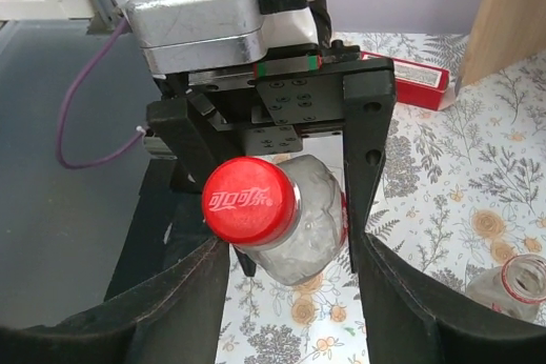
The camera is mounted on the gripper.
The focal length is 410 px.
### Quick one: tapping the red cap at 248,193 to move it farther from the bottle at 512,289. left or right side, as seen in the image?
Right.

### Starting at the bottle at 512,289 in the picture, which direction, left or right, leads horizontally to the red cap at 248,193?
Left.

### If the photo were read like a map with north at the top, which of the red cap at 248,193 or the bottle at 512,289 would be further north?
The red cap.

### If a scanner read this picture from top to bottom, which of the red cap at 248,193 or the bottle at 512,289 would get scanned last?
The bottle.

